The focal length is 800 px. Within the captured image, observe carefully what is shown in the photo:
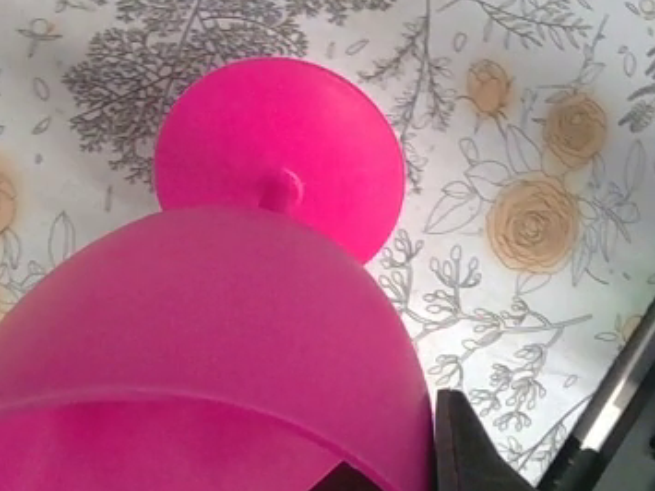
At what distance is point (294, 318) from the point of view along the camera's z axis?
10.7cm

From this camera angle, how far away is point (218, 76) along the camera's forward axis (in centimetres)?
23.2

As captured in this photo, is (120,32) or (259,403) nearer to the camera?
(259,403)

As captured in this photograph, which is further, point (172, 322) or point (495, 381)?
point (495, 381)

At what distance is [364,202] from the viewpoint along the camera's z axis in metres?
0.24

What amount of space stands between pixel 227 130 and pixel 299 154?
2.1 cm

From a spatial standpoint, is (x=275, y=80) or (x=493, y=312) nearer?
(x=275, y=80)

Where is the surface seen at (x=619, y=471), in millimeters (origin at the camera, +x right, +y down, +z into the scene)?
(124, 96, 319)

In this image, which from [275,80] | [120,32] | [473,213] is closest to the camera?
[275,80]

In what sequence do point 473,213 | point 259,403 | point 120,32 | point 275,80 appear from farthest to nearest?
1. point 473,213
2. point 120,32
3. point 275,80
4. point 259,403

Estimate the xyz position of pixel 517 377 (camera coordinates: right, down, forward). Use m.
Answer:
(0.079, 0.055, 0.320)

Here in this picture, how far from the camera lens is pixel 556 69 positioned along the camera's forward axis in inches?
12.01

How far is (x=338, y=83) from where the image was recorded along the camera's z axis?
0.23 metres

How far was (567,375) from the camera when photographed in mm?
323

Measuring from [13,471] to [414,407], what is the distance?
0.07m

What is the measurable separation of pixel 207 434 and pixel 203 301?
53 mm

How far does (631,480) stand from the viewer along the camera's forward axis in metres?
0.32

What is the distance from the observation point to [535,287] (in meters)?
0.32

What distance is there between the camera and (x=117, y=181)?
0.962ft

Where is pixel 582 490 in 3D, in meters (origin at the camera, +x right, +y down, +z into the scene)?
(0.109, 0.105, 0.322)

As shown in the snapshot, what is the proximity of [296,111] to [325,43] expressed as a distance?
0.242 feet

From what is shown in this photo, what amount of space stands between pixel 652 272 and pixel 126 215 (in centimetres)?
21.0
